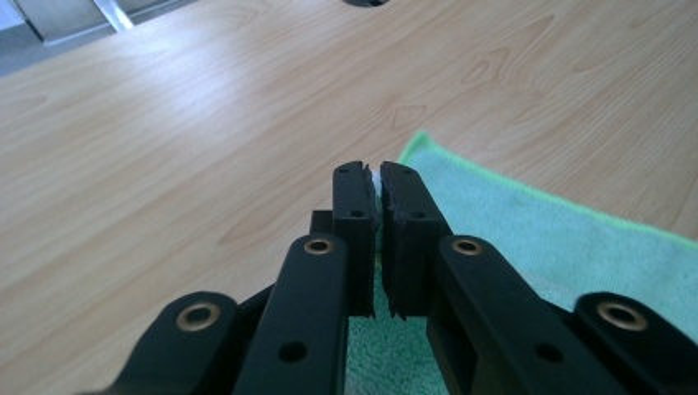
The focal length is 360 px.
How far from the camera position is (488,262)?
0.073 meters

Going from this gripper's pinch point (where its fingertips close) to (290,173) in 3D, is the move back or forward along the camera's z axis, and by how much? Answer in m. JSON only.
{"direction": "forward", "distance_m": 0.095}

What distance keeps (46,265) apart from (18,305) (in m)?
0.020

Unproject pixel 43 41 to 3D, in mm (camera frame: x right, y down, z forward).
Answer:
(-1068, -545, 1241)

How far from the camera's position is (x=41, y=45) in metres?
1.236

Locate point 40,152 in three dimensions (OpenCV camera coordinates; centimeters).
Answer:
(-18.6, -2.7, 21.3)

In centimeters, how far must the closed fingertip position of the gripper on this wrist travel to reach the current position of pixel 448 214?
9.2

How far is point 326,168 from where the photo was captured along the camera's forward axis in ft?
0.692

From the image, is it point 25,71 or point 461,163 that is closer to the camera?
point 461,163

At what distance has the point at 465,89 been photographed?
25.1 cm

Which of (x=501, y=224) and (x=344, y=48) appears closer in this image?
(x=501, y=224)

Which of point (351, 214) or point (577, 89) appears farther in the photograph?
point (577, 89)

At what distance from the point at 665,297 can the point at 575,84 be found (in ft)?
0.512

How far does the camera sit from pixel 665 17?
308 millimetres

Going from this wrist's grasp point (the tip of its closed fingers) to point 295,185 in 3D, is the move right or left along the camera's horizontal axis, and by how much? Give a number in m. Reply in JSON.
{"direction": "left", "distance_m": 0.040}

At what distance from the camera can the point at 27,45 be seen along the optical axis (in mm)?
1226

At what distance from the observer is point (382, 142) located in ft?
0.731

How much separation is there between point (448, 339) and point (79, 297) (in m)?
0.174

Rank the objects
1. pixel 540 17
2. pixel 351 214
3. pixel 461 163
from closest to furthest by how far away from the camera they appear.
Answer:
pixel 351 214
pixel 461 163
pixel 540 17

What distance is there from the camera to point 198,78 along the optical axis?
0.252 meters

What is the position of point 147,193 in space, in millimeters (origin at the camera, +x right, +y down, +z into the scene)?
(-113, -2, 199)

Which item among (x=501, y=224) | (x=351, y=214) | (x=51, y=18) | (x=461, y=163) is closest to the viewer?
(x=351, y=214)

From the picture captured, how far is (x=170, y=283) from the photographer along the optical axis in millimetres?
171

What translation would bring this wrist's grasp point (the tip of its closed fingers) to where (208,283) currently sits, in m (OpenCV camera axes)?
(-0.077, 0.034, 0.058)

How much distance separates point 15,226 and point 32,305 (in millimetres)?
50

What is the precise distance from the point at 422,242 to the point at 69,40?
5.435ft

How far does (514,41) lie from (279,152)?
21.1 cm
